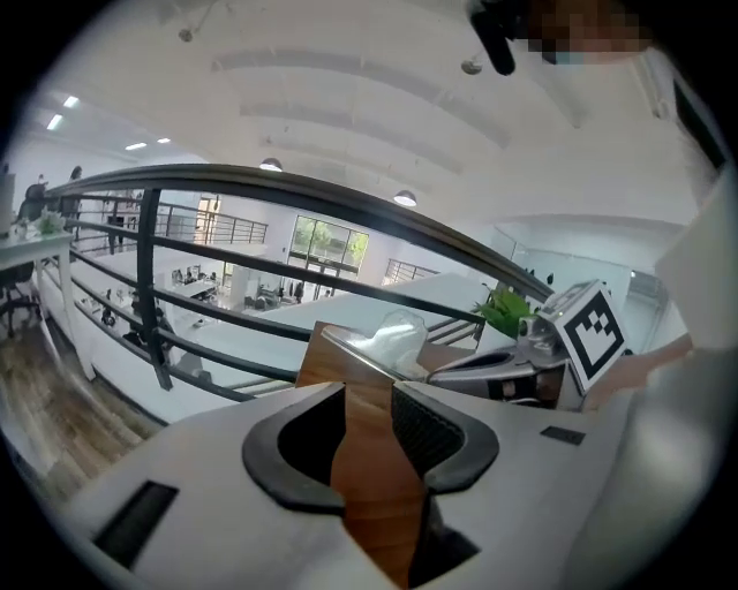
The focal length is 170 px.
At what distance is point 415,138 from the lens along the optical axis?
2.892 m

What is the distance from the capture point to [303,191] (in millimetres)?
366

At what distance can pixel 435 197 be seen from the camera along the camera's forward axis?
4.757 metres

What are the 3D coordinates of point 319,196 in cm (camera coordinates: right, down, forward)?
(-11.6, -23.8, 37.6)

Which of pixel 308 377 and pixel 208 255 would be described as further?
pixel 208 255

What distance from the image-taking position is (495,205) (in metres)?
2.602

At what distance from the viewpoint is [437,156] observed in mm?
3185

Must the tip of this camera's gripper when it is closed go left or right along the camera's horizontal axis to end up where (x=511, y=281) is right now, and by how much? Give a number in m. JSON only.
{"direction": "right", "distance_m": 0.537}

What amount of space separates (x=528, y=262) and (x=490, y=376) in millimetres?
5102

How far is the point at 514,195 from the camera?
7.040 ft

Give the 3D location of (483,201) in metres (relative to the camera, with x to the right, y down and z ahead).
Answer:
(2.326, -1.915, 2.889)

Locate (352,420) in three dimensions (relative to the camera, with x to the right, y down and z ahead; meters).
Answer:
(-0.016, 0.122, 0.148)

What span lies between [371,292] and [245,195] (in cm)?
43.2

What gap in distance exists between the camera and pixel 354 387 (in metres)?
0.192

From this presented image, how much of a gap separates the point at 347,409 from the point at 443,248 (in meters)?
0.468

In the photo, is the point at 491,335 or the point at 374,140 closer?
the point at 491,335

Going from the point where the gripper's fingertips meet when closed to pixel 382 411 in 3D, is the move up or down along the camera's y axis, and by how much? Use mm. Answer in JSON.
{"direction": "down", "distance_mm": 73}

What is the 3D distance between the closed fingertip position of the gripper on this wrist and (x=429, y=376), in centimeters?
10.2

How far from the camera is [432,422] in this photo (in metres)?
0.073

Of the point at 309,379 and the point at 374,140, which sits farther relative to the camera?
the point at 374,140

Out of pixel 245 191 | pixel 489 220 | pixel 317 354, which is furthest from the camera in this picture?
pixel 489 220

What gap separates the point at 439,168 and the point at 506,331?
4.842m

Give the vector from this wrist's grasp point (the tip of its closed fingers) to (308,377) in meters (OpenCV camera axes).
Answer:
(-0.078, 0.042, 0.077)

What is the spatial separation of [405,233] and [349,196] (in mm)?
170

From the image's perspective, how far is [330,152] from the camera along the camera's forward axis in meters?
3.960

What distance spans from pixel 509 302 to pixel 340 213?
40.8 cm

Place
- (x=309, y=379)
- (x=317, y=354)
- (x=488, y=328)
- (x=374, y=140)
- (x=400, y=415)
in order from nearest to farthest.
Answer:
(x=400, y=415)
(x=309, y=379)
(x=317, y=354)
(x=488, y=328)
(x=374, y=140)
